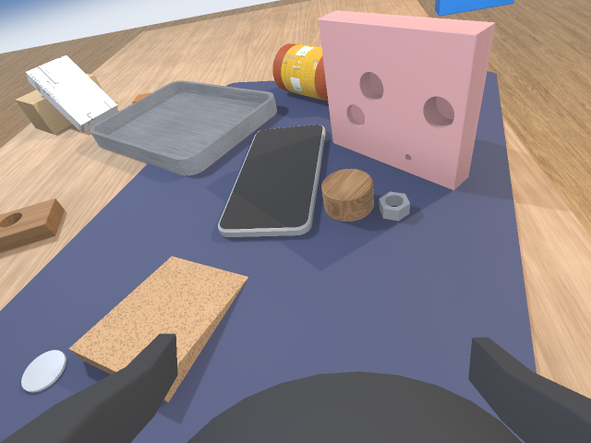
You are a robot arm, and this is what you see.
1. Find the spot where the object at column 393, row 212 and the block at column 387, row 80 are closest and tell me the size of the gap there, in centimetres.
3.3 centimeters
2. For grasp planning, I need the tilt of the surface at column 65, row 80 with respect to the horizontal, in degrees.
43°
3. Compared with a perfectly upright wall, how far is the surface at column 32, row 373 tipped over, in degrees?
90°
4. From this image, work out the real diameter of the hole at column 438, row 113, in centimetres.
2.3 centimeters
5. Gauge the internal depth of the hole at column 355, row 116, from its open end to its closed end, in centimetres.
0.5 centimeters
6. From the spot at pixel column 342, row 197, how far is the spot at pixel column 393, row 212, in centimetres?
3.8 centimeters
